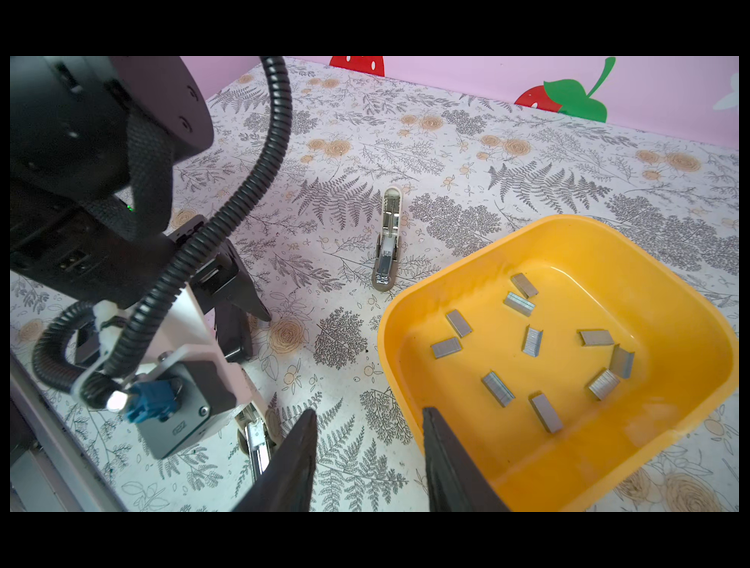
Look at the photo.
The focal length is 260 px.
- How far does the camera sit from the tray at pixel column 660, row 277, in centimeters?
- 21.4 centimeters.
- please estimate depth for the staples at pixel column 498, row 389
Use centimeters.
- 23.4 centimeters.
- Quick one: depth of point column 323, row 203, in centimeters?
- 38.0 centimeters.
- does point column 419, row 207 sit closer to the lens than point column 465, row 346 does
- No.
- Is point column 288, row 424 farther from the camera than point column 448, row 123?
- No.
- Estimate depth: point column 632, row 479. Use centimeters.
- 19.9 centimeters.
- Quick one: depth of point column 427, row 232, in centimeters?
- 33.6 centimeters.
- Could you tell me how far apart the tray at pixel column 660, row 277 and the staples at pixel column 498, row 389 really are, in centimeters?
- 15.9 centimeters.
